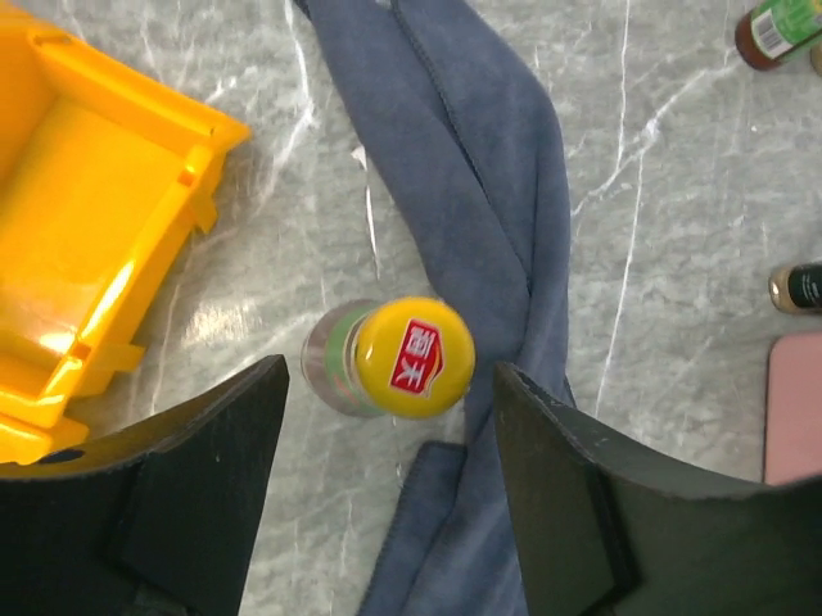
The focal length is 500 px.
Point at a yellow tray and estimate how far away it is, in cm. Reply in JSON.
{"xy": [112, 159], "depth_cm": 29.2}
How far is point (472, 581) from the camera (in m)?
0.30
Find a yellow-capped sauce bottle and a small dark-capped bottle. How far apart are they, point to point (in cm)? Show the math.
Yellow-capped sauce bottle: at (398, 358), depth ≈ 13.0 cm
Small dark-capped bottle: at (794, 285), depth ≈ 38.5 cm
Gap across the image ≈ 30.2 cm
Depth gap = 38.5 - 13.0 = 25.5 cm
Distance = √(gap across the image² + depth gap²) = √(30.2² + 25.5²) = 39.5 cm
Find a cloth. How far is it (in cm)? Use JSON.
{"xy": [455, 121], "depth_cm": 33.9}
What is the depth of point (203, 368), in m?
0.30
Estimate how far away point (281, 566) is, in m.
0.29
